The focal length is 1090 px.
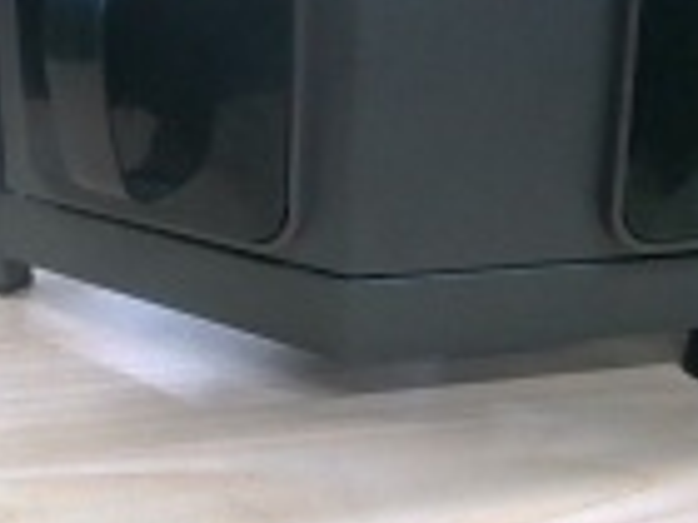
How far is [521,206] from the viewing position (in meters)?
0.157

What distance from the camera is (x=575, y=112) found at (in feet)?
0.508

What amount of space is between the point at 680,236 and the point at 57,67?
9.3 cm

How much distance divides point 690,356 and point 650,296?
0.060 feet

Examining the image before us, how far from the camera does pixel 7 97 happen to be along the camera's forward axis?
0.174 metres

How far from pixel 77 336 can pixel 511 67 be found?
0.283ft

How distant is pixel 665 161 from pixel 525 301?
0.028 meters

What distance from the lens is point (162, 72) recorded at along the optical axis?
0.484ft

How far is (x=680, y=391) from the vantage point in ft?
0.587

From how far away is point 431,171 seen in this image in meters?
0.150

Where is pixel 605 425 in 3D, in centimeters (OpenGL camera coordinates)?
(3.6, -2.3, -16.5)

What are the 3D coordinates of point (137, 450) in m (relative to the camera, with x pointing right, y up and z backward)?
(-0.030, -0.026, -0.150)

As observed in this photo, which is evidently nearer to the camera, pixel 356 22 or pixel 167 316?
pixel 356 22

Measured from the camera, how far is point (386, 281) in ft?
0.505

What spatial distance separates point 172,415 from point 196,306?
0.017 m

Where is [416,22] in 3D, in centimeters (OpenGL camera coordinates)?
(0.8, 3.1, -14.1)

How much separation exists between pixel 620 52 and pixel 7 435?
3.97 inches

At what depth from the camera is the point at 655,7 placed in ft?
0.496

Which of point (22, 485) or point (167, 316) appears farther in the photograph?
point (167, 316)

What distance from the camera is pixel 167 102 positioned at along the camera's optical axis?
0.150 m
